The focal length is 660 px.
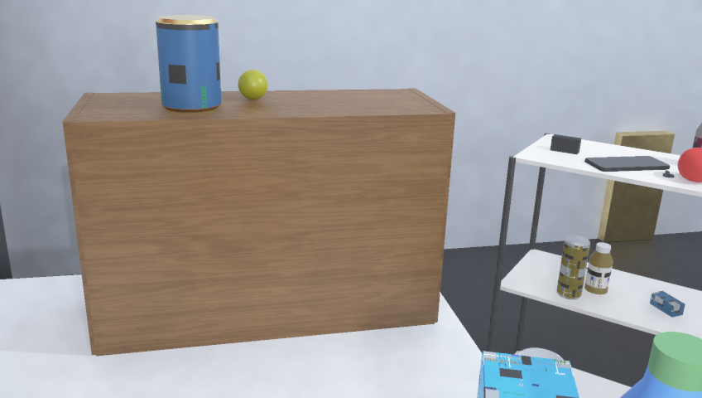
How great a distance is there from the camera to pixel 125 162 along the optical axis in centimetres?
77.2

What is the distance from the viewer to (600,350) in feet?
7.751

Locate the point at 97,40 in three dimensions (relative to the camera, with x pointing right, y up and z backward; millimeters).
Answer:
(-965, 603, -2494)

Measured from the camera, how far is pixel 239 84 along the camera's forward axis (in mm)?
871

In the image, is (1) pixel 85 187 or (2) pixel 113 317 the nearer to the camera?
(1) pixel 85 187

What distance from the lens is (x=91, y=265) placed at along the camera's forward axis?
2.644 feet

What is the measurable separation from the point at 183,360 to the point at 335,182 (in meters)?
0.302

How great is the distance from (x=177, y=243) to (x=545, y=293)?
92.1cm

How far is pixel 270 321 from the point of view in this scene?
0.888m

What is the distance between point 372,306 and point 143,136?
382mm

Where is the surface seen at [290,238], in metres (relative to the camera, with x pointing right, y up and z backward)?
(-0.079, -0.051, -0.852)

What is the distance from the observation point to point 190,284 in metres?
0.844

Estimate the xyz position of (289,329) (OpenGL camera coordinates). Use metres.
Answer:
(-0.084, -0.179, -0.899)

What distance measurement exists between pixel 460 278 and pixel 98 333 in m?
2.186

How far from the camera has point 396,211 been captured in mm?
873

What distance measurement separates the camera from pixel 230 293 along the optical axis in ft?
2.822

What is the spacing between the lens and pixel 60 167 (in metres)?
2.625

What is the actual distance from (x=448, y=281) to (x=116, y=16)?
67.34 inches

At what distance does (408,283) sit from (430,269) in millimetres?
37

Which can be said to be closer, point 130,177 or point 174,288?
point 130,177
